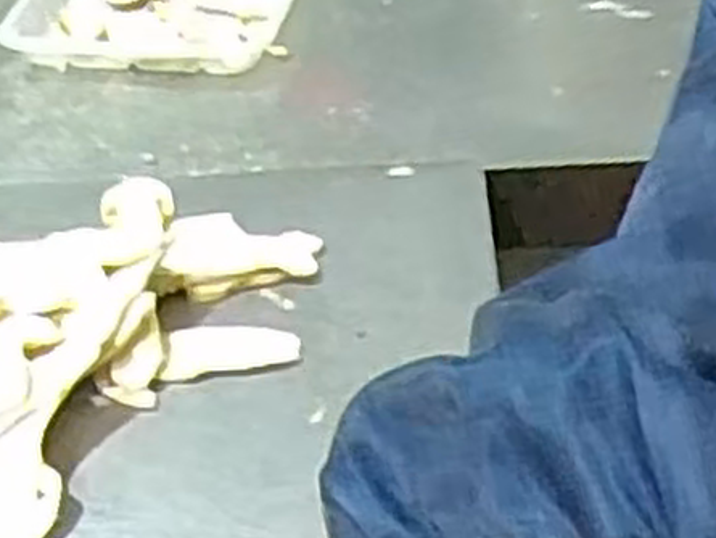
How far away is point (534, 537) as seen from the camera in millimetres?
234

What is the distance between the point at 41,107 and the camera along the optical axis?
58.0 cm

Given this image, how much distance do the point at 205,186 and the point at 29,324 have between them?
0.402 feet

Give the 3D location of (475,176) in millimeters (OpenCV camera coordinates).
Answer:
(51, -40, 536)

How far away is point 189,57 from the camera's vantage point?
58.5cm

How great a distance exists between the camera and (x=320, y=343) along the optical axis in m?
0.445

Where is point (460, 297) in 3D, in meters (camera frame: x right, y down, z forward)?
(0.039, 0.011, 0.464)

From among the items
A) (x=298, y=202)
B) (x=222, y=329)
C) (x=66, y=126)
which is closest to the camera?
(x=222, y=329)

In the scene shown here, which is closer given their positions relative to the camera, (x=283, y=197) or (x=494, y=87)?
(x=283, y=197)

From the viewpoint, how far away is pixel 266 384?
43.1 cm

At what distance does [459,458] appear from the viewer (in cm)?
24.8

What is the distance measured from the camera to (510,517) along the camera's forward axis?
23.7 cm

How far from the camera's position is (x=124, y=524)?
15.26 inches

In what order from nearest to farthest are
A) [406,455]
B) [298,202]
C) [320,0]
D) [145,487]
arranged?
1. [406,455]
2. [145,487]
3. [298,202]
4. [320,0]

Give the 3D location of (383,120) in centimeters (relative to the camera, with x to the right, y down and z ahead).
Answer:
(1.2, -6.7, 55.9)

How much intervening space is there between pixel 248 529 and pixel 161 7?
1.104 ft

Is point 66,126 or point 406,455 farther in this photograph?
point 66,126

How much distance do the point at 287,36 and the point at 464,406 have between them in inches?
15.60

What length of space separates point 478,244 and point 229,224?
0.099 m

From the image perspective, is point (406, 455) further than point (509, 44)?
No

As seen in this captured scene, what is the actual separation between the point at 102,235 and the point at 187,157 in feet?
0.285

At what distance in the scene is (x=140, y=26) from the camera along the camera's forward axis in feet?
1.993

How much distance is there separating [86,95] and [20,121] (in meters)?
0.033
